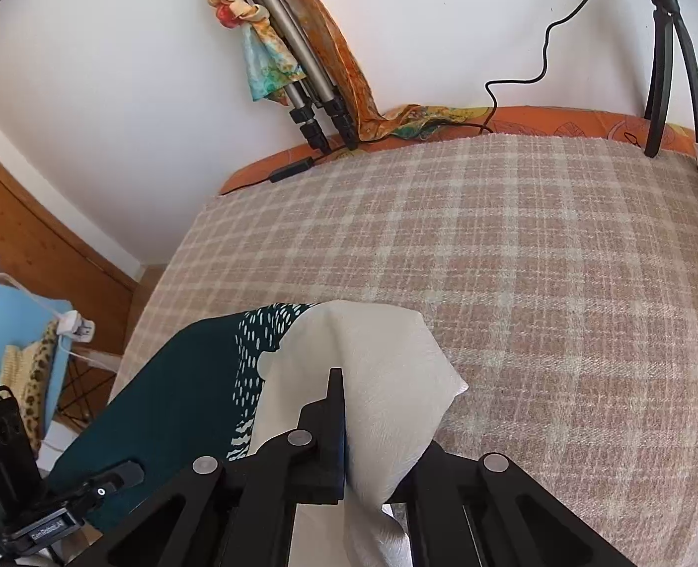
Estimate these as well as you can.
distance camera to the garment at pixel 384,365 - 9.5 cm
distance camera to the bed cover at pixel 504,245 - 19.2 cm
distance camera to pixel 414,436 - 7.2 cm
distance camera to pixel 334,485 - 6.0 cm
distance camera to pixel 217,464 - 6.2 cm
